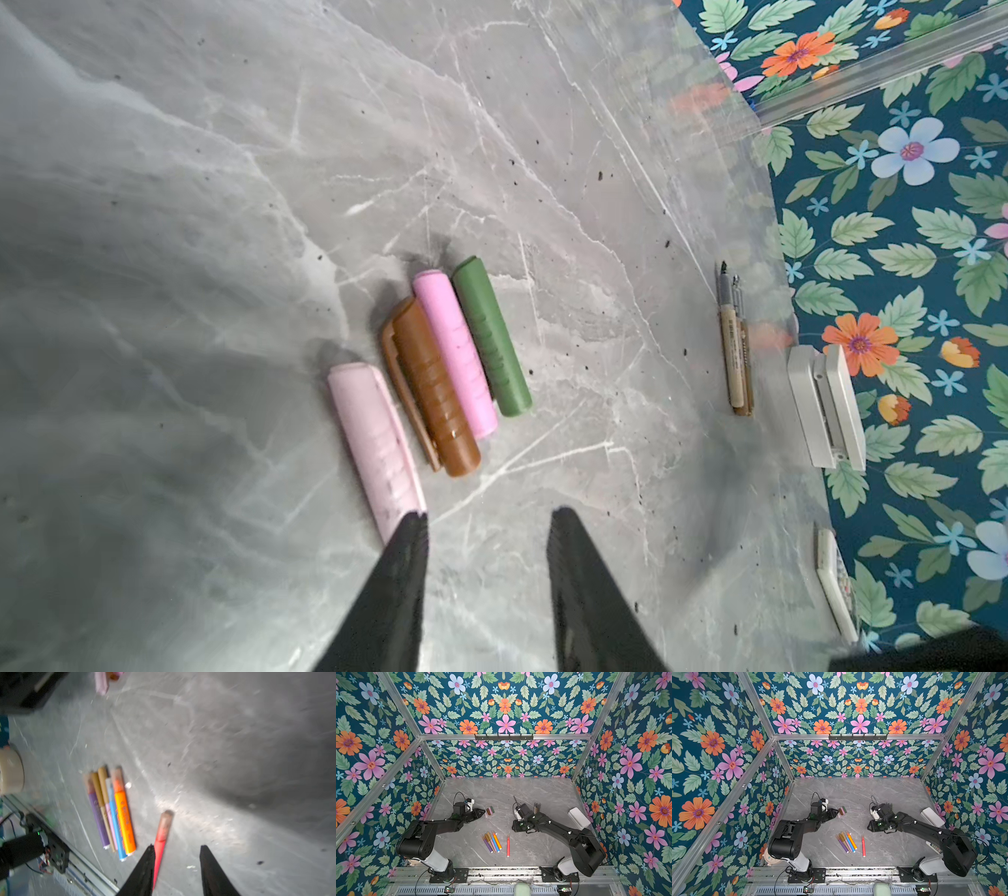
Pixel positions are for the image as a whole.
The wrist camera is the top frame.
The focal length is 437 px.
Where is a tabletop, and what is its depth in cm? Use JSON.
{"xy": [162, 160], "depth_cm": 10.9}
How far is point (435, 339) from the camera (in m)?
0.147
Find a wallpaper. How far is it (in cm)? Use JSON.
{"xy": [975, 229], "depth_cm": 57.6}
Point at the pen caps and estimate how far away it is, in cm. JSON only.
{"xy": [433, 364], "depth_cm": 14.4}
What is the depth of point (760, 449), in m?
0.427
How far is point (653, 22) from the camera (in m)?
0.400
